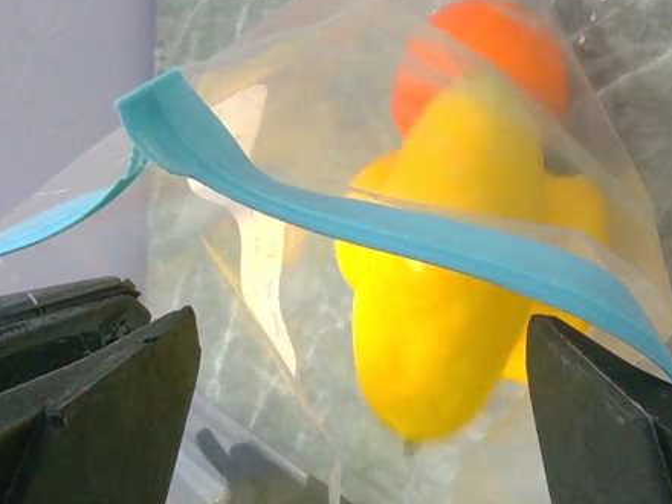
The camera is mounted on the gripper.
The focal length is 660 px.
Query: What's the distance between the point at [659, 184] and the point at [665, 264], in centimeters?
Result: Approx. 3 centimeters
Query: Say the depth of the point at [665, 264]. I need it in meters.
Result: Approx. 0.27 meters
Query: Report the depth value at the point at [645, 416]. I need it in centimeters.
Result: Approx. 8 centimeters
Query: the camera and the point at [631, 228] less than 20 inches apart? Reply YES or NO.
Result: YES
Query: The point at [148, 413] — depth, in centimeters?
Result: Approx. 12 centimeters
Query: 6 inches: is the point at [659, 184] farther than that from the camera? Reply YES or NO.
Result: YES
